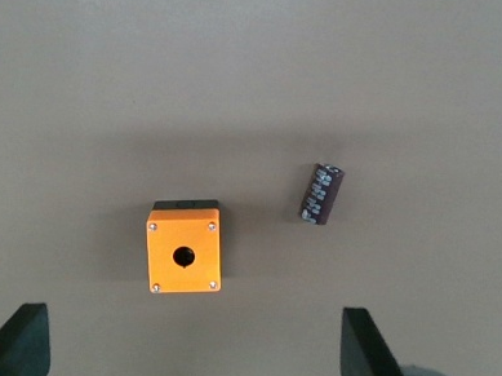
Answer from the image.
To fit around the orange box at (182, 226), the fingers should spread seventy-two millimetres.
